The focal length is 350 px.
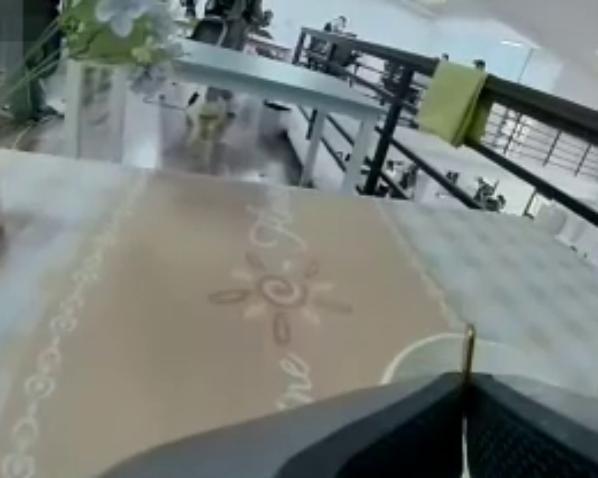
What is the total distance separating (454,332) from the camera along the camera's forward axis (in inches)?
11.22

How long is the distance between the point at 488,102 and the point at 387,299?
88.4 cm

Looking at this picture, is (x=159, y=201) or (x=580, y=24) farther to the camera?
(x=580, y=24)

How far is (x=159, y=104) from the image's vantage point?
3.14 meters

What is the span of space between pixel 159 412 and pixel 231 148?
2.59 metres

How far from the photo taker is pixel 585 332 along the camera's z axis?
298 millimetres

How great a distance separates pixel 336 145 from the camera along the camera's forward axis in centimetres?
247.7

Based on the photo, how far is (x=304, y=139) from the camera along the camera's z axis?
2768 mm

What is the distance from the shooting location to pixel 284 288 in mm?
307

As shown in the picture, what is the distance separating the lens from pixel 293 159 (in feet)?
8.86

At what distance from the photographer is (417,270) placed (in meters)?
0.37

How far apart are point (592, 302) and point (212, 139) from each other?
2714 mm

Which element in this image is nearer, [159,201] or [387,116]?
[159,201]

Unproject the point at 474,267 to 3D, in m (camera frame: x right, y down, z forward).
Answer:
(0.212, 0.039, 0.391)

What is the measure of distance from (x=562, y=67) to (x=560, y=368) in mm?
5009

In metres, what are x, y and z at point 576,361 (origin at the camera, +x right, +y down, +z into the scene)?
(0.258, 0.132, 0.257)

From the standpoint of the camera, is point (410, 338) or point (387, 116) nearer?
point (410, 338)
